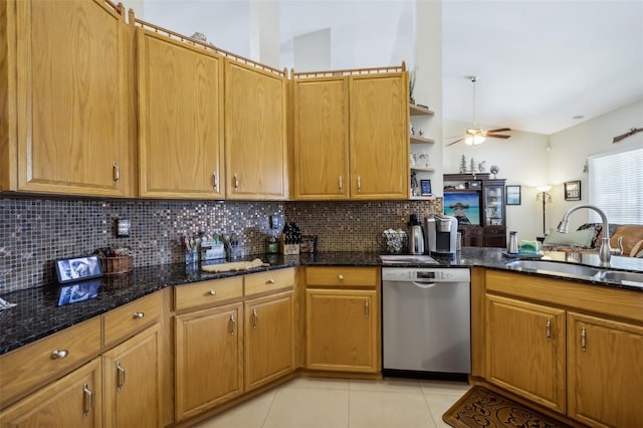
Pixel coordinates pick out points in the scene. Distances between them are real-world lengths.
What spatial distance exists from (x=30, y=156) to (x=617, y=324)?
9.28ft

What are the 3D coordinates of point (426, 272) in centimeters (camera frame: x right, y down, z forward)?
(76, 42, 222)

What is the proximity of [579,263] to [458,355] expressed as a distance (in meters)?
1.02

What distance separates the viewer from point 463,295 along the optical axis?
86.8 inches

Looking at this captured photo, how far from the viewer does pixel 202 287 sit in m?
1.83

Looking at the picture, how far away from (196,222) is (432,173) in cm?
215

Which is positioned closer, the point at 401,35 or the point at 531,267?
the point at 531,267

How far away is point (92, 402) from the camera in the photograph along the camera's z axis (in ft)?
3.95

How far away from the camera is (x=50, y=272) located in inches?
65.3

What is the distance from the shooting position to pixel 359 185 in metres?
2.59

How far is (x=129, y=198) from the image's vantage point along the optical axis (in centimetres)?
183

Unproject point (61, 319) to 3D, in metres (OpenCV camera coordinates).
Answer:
(-0.94, 0.38, 1.11)

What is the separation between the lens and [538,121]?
21.4ft

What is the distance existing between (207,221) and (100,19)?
140 cm

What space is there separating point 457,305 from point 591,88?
15.8 feet

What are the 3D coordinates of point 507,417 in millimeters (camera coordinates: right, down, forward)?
(1156, 1262, 1905)

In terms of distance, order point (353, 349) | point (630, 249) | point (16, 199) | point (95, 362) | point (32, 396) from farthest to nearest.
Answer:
point (630, 249) > point (353, 349) > point (16, 199) > point (95, 362) > point (32, 396)

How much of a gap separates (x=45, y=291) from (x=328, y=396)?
5.82 feet

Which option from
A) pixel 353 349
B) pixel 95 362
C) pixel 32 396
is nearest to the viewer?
pixel 32 396

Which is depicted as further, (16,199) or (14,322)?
(16,199)

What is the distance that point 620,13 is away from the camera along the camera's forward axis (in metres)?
3.12

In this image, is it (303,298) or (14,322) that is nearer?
(14,322)

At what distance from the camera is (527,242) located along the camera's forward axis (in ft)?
8.13
